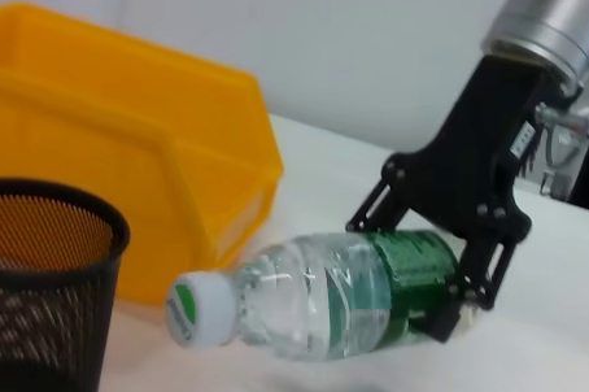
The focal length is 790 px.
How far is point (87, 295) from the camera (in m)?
0.31
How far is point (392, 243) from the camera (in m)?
0.38
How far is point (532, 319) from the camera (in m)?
0.57
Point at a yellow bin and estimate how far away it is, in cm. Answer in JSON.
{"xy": [26, 91], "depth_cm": 43.1}
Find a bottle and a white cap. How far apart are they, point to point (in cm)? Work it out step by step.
Bottle: pixel (330, 296), depth: about 34.5 cm
White cap: pixel (203, 300), depth: about 31.7 cm
Offset in the image plane: about 5.1 cm
Depth offset = 34.5 - 31.7 = 2.8 cm
Straight-line distance = sqrt(offset in the image plane^2 + depth offset^2) = sqrt(5.1^2 + 2.8^2) = 5.8 cm
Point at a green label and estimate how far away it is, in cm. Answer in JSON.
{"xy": [419, 261], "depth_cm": 38.0}
